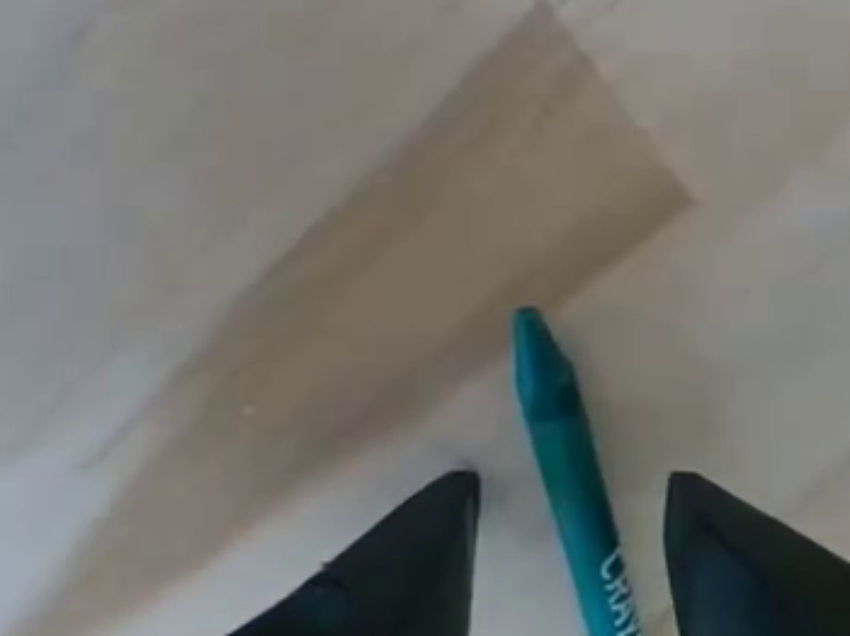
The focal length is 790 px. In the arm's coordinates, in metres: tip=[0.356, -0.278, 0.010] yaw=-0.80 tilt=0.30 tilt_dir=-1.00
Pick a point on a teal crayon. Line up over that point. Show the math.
Teal crayon: pixel (584, 542)
Spot straight below the gripper: (576, 515)
Error right in the picture ~ 0.001 m
Error up in the picture ~ -0.002 m
Picture right, in the arm's axes = (cos(yaw), sin(yaw)) = (cos(-0.80), sin(-0.80)) = (0.697, -0.717)
Picture up, in the arm's axes = (-sin(yaw), cos(yaw)) = (0.717, 0.697)
Move = error right * picture right + error up * picture up = 0.001 * (0.697, -0.717) + (-0.002) * (0.717, 0.697) = (-0.001, -0.002) m
New position = tip + move = (0.356, -0.278) + (-0.001, -0.002) = (0.355, -0.280) m
Distance to move = sqrt((-0.001)**2 + (-0.002)**2) = 0.002 m
Lined up before moving (within 0.02 m)? 0.002 < 0.02, so yes
